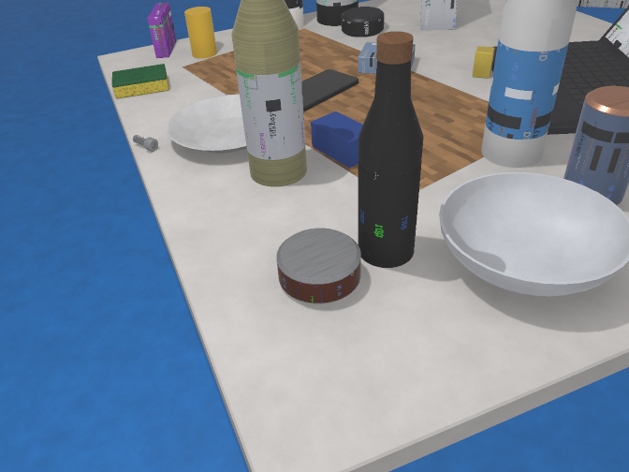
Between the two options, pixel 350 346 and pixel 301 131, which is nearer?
pixel 350 346

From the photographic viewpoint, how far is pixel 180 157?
801 millimetres

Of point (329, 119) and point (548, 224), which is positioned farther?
point (329, 119)

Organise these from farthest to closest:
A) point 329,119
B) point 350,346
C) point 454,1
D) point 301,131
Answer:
point 454,1, point 329,119, point 301,131, point 350,346

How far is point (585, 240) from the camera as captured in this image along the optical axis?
60.2cm

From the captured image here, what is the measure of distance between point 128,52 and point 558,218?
0.89m

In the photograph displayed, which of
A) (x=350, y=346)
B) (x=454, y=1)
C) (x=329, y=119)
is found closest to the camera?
(x=350, y=346)

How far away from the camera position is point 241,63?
64.1cm

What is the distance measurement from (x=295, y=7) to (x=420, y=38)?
10.34 inches

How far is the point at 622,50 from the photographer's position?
3.133 ft

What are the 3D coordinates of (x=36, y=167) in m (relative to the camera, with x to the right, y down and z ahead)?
(-1.091, -0.269, 2.187)

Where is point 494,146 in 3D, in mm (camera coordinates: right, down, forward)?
(228, -113, 737)

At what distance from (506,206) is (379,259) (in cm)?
16.5

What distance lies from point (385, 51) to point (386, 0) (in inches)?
36.26

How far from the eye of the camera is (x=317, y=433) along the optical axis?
0.45 metres

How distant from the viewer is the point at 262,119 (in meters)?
0.67

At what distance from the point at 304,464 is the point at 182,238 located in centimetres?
31.6

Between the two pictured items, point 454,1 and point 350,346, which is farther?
point 454,1

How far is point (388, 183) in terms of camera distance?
53.5cm

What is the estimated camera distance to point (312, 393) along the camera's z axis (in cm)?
48.2

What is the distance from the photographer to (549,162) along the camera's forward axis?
0.74 metres

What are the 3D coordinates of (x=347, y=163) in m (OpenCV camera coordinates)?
(0.043, -0.095, 0.752)

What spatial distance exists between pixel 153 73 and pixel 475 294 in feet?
2.26
